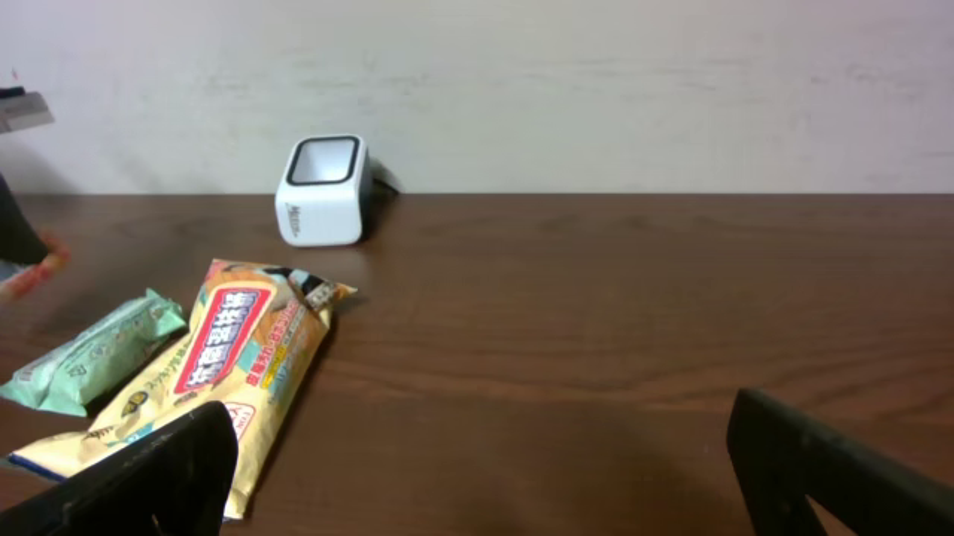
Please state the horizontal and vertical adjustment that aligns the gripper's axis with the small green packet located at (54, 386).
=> Left: 10.8 inches, down: 5.2 inches.
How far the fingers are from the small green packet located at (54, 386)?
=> 13.9 inches.
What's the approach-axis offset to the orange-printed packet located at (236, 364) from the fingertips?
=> 6.9 inches.
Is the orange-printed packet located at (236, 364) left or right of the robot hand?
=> Left.
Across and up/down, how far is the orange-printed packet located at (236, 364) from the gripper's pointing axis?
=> Left: 5.9 inches, down: 4.3 inches.
